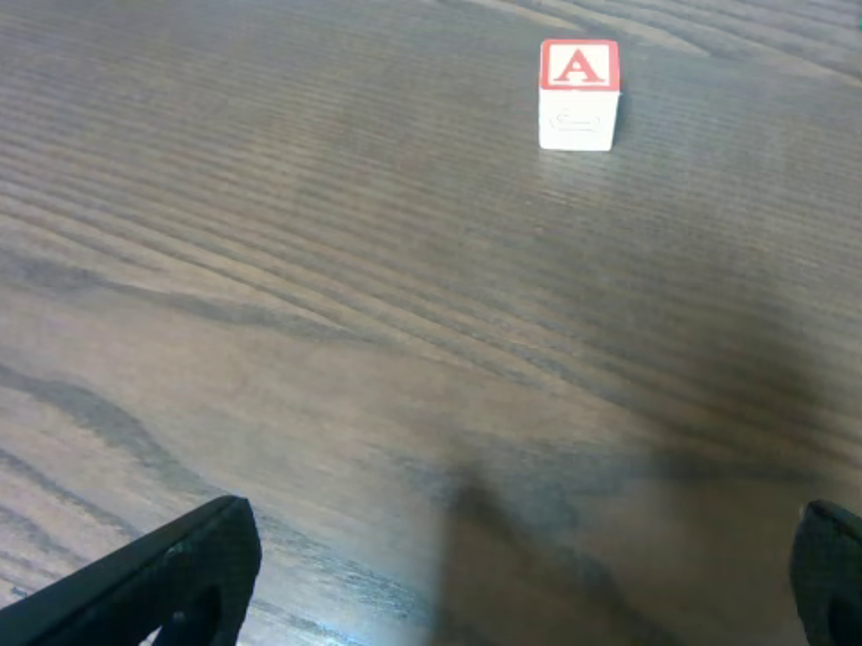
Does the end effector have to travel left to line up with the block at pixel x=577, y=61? No.
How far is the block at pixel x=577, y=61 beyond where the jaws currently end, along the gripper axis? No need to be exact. 0.17 m.
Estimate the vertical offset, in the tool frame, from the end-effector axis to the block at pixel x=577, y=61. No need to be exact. 0.06 m up.
